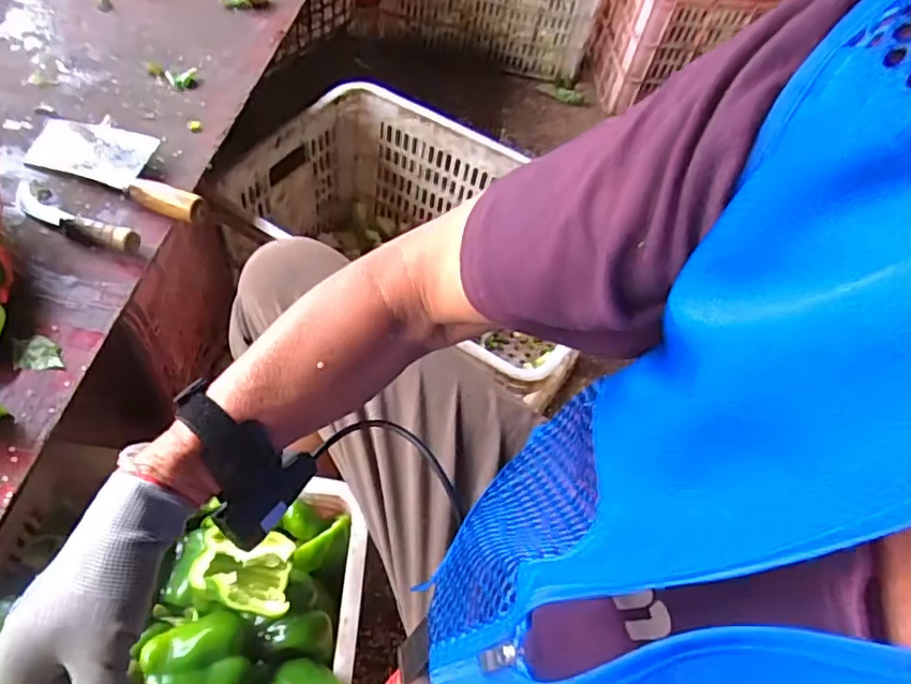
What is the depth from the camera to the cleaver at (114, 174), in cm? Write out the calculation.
Opposite edges: (31, 143), (202, 206)
True size parallel to the image plane ≈ 21.3 cm
Apparent size = √((202 - 31)² + (206 - 143)²) = 182 px
Focal length ≈ 620 px
Depth = focal length × true size / apparent size = 620 × 21.3 / 182 = 72.6 cm
